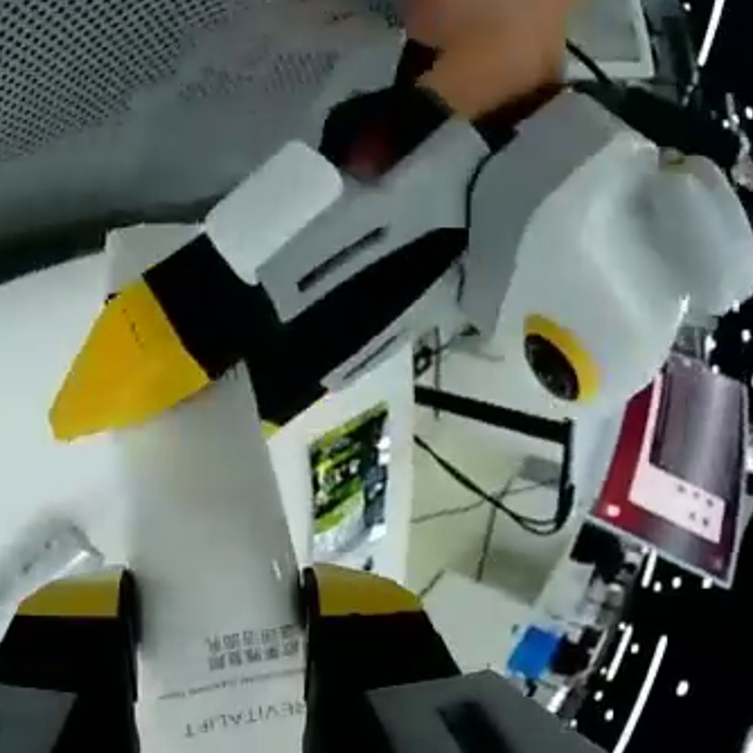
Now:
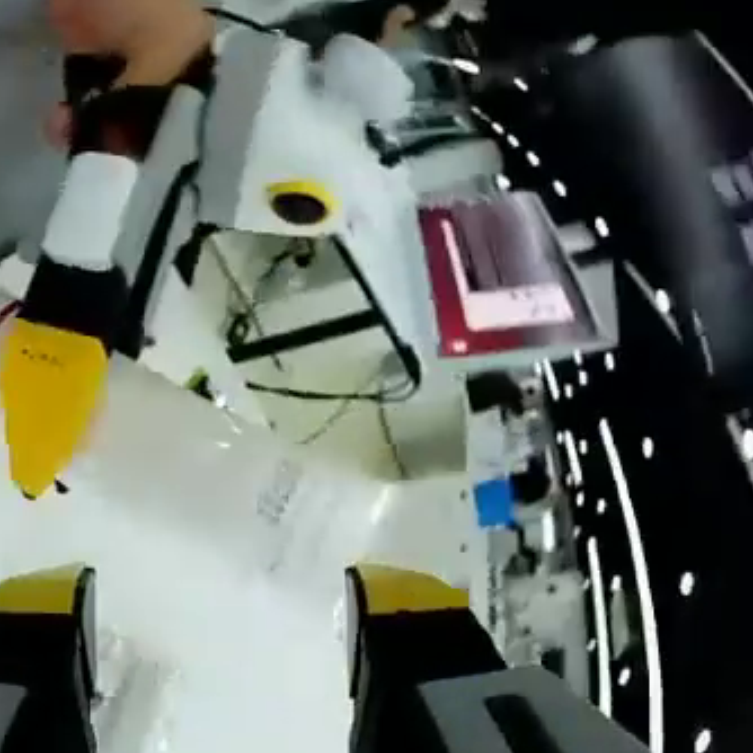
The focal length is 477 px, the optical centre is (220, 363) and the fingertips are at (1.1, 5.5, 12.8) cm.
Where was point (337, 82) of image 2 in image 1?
[670, 225]
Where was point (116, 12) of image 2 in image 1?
[456, 2]
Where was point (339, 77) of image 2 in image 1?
[677, 220]
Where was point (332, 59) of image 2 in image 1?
[678, 191]
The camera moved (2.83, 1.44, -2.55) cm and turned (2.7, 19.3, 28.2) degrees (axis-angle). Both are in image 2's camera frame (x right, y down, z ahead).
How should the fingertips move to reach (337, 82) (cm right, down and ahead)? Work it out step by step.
In image 1: (670, 225)
Lens distortion: too large to triangulate
Estimated depth ≈ 14.8 cm
Right of the camera ≈ 4.2 cm
Down from the camera ≈ -10.2 cm
From the fingertips = (right, down, depth) - fingertips = (4.2, -10.2, 14.8) - (1.1, 5.5, 12.8) = (3.1, -15.7, 2.0) cm
Would closing now pinch that exact spot? no
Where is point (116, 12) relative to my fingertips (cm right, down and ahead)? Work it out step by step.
In image 1: (456, 2)
Lens distortion: too large to triangulate
Estimated depth ≈ 13.9 cm
Right of the camera ≈ -3.9 cm
Down from the camera ≈ -13.1 cm
From the fingertips = (right, down, depth) - fingertips = (-3.9, -13.1, 13.9) - (1.1, 5.5, 12.8) = (-5.0, -18.6, 1.1) cm
Would closing now pinch that exact spot? no
